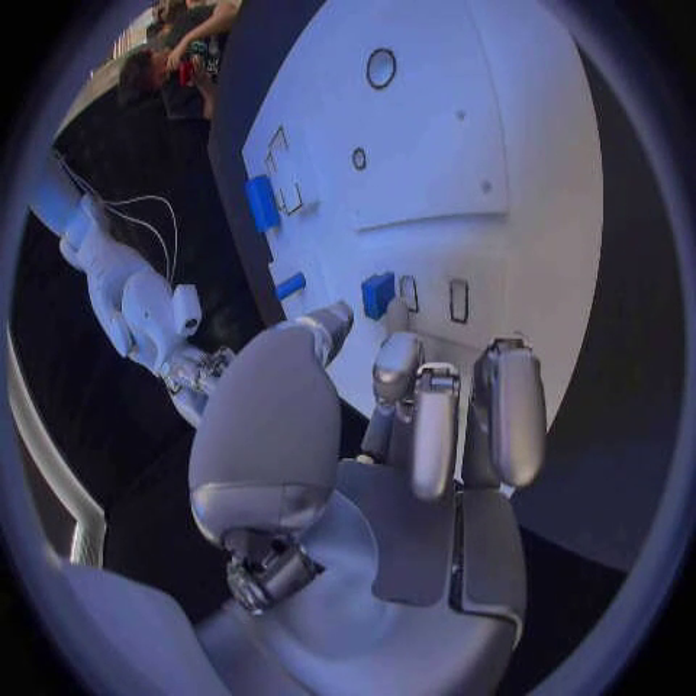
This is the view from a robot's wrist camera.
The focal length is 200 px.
Q: Could you check which is nearer to the camera, pixel 434,280 or pixel 286,195? Format: JSON
A: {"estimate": "pixel 434,280"}
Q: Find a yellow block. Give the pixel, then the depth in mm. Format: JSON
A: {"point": null, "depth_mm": null}
